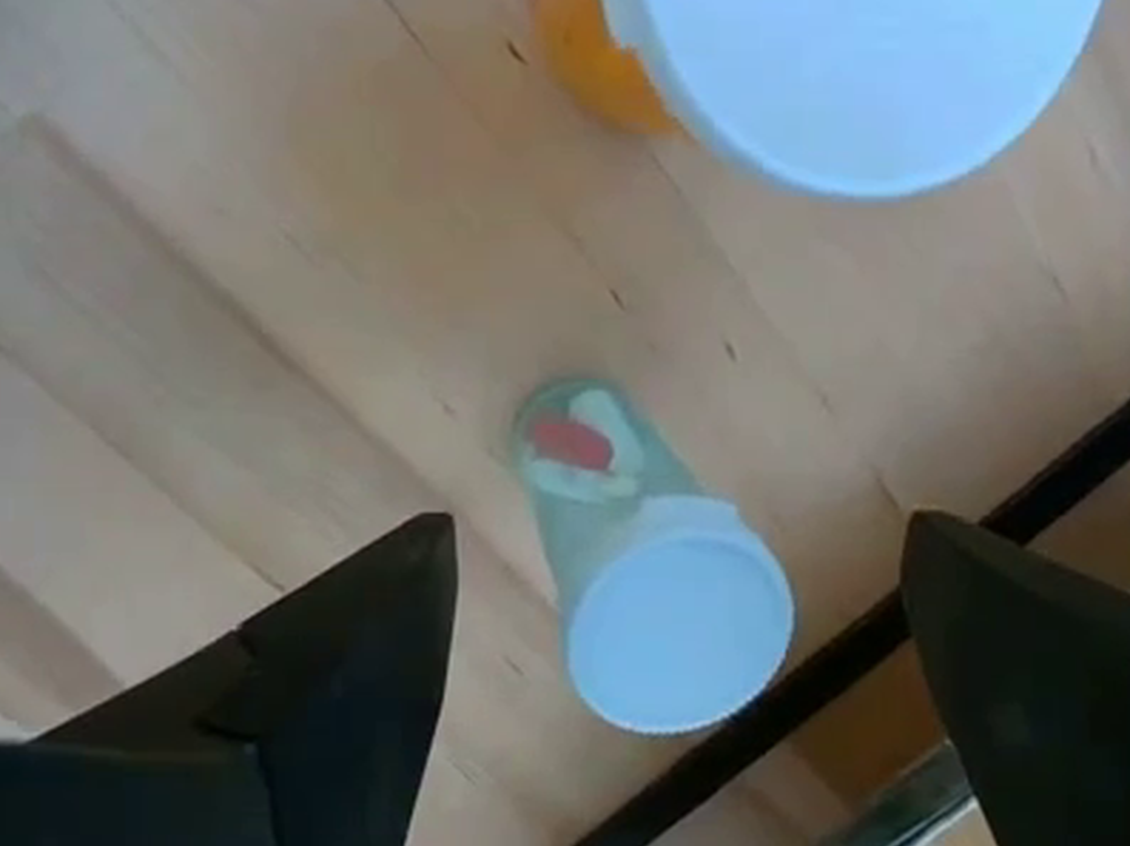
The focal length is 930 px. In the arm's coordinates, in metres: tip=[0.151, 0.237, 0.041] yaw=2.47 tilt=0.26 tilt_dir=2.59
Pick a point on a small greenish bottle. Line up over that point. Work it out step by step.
Small greenish bottle: pixel (653, 625)
Where the gripper would land: (674, 559)
Offset right in the image: about -0.005 m
Offset up in the image: about -0.003 m
Image right, in the arm's axes = (cos(yaw), sin(yaw)) = (cos(2.47), sin(2.47)) = (-0.783, 0.622)
Image up, in the arm's axes = (-sin(yaw), cos(yaw)) = (-0.622, -0.783)
Move = offset right * image right + offset up * image up = -0.005 * (-0.783, 0.622) + (-0.003) * (-0.622, -0.783) = (0.006, -0.001) m
Goal = tip + move = (0.151, 0.237) + (0.006, -0.001) = (0.157, 0.236) m
Distance to move = sqrt(0.006^2 + (-0.001)^2) = 0.006 m
Lined up before moving (within 0.02 m)? 0.006 < 0.02, so yes
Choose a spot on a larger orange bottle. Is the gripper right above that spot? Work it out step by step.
Larger orange bottle: pixel (852, 9)
Where the gripper would land: (674, 559)
Offset right in the image: about 0.008 m
Offset up in the image: about 0.059 m
Image right, in the arm's axes = (cos(yaw), sin(yaw)) = (cos(2.47), sin(2.47)) = (-0.783, 0.622)
Image up, in the arm's axes = (-sin(yaw), cos(yaw)) = (-0.622, -0.783)
Move = offset right * image right + offset up * image up = 0.008 * (-0.783, 0.622) + 0.059 * (-0.622, -0.783) = (-0.043, -0.041) m
Goal = tip + move = (0.151, 0.237) + (-0.043, -0.041) = (0.108, 0.196) m
Distance to move = sqrt((-0.043)^2 + (-0.041)^2) = 0.059 m
Lined up (within 0.02 m)? 0.059 >= 0.02, so no
